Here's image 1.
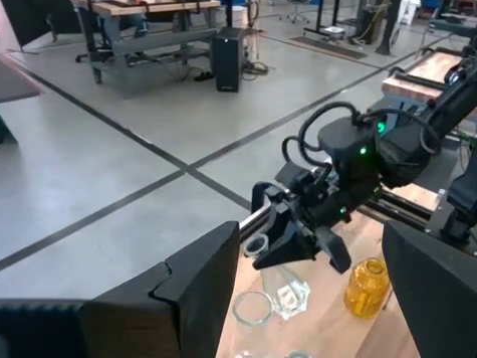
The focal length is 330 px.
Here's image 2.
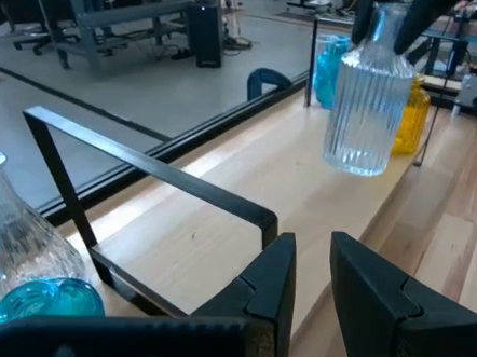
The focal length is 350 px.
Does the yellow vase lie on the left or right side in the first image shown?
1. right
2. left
1.

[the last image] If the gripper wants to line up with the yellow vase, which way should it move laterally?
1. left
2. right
2.

